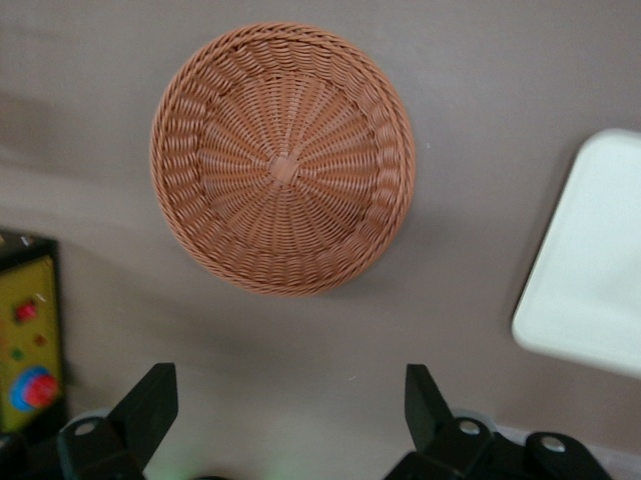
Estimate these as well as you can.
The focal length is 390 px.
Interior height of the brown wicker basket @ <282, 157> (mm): 47
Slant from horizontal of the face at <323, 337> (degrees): 0
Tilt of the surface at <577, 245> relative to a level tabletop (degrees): 1
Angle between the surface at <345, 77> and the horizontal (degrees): 55
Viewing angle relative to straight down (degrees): 17
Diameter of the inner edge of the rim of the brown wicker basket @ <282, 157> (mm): 274
